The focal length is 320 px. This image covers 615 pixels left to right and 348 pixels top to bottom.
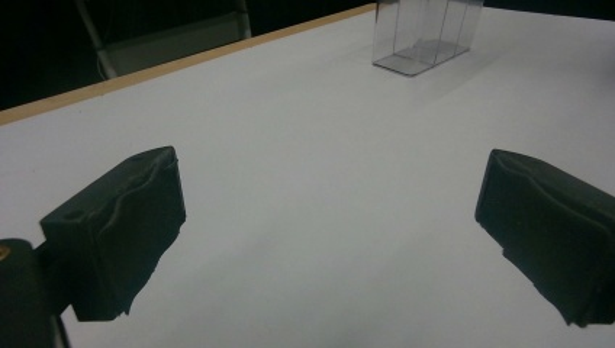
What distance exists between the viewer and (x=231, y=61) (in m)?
0.412

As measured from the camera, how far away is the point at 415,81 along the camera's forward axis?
34.0 cm

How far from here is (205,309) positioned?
0.518 feet

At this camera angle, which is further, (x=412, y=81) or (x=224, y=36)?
(x=224, y=36)

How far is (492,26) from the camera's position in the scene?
47.3cm

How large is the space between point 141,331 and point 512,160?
170mm

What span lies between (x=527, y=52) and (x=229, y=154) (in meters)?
0.391

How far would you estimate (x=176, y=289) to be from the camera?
16.7cm

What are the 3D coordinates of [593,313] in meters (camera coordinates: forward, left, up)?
(0.061, -0.056, -0.027)

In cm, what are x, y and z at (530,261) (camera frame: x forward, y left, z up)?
(7.4, -5.3, -2.1)

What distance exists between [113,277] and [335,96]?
0.948 feet

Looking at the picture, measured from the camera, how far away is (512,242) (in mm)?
78

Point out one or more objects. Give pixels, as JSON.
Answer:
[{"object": "clear box", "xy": [427, 36]}]

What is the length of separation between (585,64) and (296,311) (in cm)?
43.0

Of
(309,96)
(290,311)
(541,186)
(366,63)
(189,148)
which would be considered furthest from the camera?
(366,63)

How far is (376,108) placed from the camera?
0.304 m

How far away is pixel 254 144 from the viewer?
26.7 cm

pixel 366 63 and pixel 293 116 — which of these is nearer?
pixel 293 116
